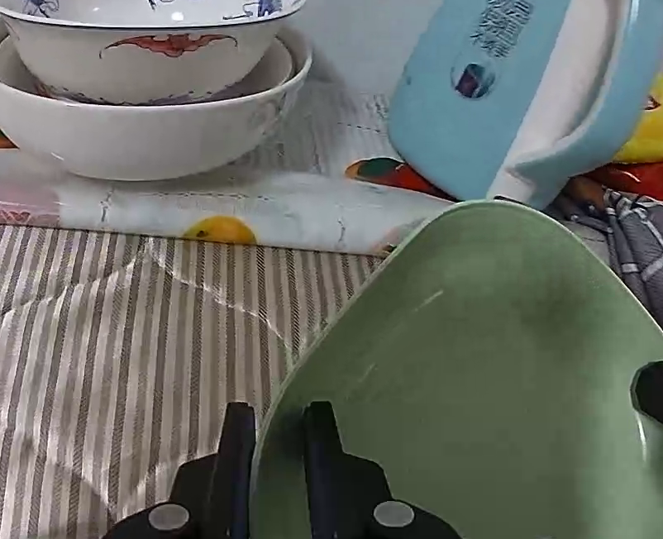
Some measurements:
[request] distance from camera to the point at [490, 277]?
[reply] approx. 162mm
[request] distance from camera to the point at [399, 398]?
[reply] approx. 144mm
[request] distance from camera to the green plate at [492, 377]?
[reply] approx. 157mm
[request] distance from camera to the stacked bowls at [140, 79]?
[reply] approx. 206mm
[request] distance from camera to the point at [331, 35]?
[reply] approx. 386mm
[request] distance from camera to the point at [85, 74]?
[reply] approx. 200mm
